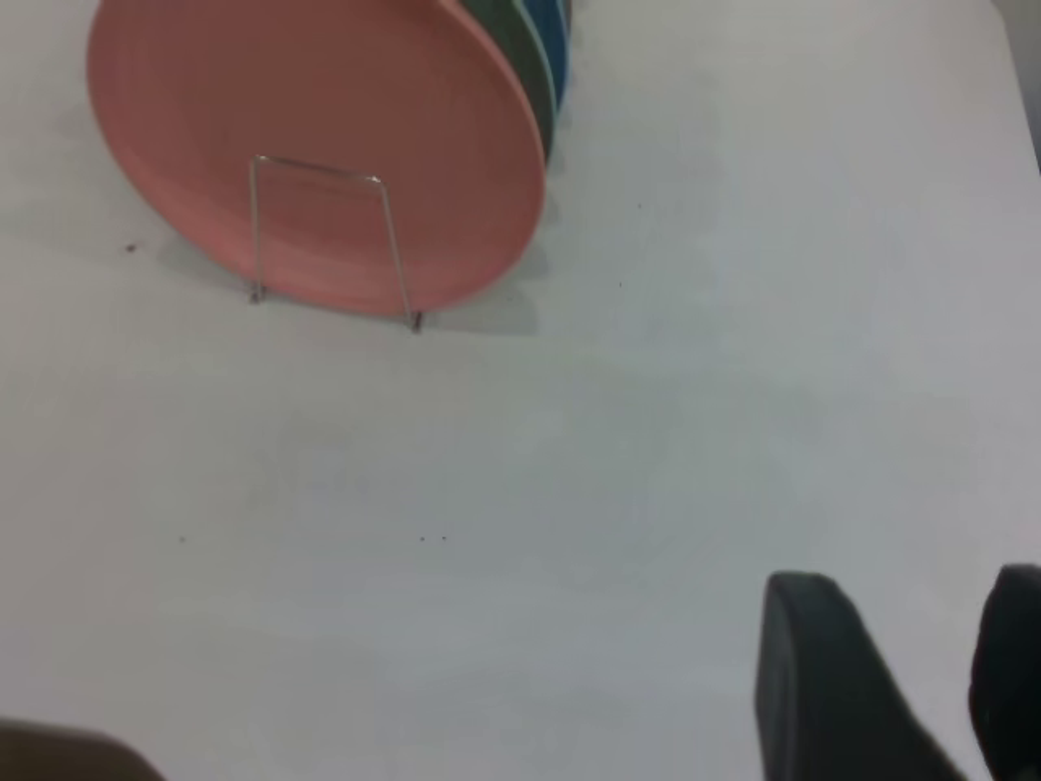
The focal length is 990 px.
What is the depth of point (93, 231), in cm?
52.8
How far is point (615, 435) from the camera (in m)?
0.486
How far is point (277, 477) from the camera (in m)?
0.462
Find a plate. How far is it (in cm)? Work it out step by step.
Position in the image: (360, 98)
Opposite edges: (119, 165), (545, 165)
Apparent span = 545 - 119 = 426 px
True span ≈ 19.9 cm
Depth = focal length · true span / apparent span = 990 · 19.9 / 426 = 46.2 cm
